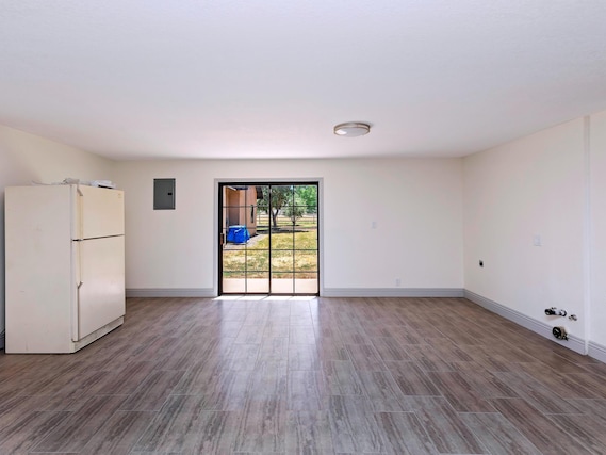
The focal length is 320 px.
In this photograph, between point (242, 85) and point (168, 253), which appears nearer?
point (242, 85)

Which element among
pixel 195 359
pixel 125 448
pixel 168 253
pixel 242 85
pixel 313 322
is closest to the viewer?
pixel 125 448

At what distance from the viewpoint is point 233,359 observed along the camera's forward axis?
10.1 feet

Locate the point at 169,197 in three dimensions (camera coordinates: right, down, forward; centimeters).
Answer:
(-232, -52, 544)

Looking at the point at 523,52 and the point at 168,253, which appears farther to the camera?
the point at 168,253

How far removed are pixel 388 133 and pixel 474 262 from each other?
283 centimetres

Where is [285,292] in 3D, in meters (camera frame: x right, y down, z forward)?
(-0.32, 1.16, 5.72)

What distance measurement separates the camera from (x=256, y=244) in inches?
223

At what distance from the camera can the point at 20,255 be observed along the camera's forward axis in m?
3.17

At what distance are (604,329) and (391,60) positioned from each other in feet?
10.7

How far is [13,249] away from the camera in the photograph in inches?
124

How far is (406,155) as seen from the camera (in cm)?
521

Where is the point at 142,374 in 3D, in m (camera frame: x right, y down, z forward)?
(-1.42, 1.30, 2.76)

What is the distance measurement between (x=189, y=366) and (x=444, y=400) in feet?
7.15

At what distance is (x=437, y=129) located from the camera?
12.2ft

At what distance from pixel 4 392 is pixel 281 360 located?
226cm

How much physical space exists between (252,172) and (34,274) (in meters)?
3.32

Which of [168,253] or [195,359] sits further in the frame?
[168,253]

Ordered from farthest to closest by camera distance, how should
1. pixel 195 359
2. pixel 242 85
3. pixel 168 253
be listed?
1. pixel 168 253
2. pixel 195 359
3. pixel 242 85

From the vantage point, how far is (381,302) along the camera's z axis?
17.4 ft

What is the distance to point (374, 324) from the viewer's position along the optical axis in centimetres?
419

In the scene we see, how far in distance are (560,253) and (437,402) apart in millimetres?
2421

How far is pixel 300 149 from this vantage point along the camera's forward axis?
4.66 meters
